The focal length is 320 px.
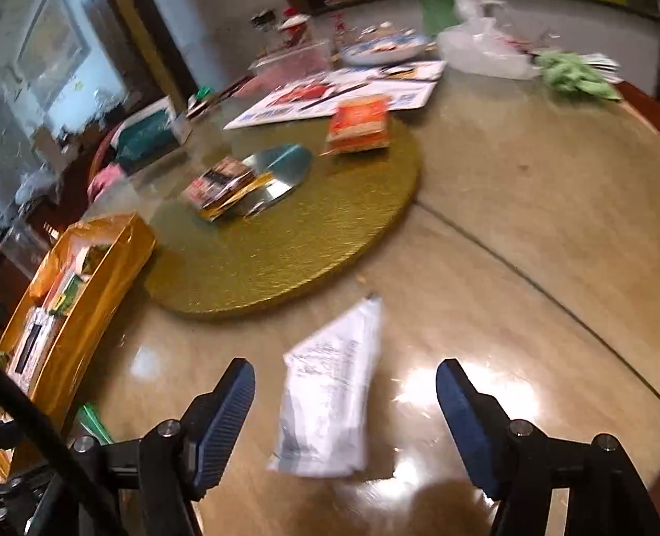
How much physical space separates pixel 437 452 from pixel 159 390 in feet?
0.695

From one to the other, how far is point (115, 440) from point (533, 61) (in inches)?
25.99

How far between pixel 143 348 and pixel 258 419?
0.151 meters

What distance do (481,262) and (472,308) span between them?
0.123 ft

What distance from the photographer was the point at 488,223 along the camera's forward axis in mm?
223

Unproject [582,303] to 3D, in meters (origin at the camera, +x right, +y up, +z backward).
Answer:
(0.160, -0.021, -0.158)

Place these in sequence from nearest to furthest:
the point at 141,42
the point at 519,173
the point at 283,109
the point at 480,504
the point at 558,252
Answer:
the point at 480,504 < the point at 558,252 < the point at 519,173 < the point at 283,109 < the point at 141,42

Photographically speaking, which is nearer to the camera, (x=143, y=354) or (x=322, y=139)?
(x=143, y=354)

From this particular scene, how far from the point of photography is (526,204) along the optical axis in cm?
22.2

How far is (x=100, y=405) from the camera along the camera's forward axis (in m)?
0.230

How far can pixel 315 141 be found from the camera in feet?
1.139

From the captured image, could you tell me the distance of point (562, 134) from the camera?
0.858ft

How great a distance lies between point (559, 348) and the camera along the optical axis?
0.488 feet

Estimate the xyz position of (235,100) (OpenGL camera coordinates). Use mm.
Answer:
(-214, 376, -632)

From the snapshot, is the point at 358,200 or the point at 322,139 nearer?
the point at 358,200

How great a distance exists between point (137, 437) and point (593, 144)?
512mm

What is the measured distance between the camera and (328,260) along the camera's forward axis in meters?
0.229

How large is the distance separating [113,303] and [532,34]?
80.1cm

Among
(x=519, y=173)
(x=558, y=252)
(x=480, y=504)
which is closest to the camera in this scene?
(x=480, y=504)

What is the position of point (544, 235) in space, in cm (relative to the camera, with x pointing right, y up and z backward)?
(15.7, 2.6, -19.9)

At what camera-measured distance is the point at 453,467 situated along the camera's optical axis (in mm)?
132

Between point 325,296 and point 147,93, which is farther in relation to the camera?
point 147,93

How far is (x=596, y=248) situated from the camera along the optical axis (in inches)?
6.89
